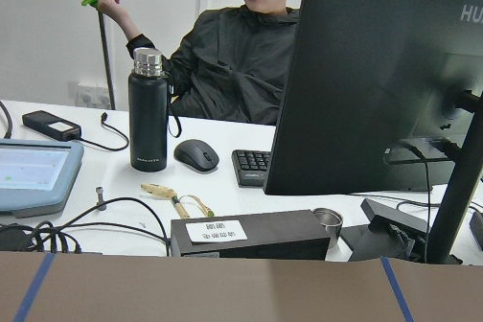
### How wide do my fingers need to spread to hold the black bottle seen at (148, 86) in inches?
Somewhere near 2.6 inches.

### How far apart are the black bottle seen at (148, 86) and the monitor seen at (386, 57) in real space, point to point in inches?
It comes to 17.7 inches.

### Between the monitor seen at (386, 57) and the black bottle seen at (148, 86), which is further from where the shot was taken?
Farther: the black bottle

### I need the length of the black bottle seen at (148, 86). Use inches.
It comes to about 9.0 inches.

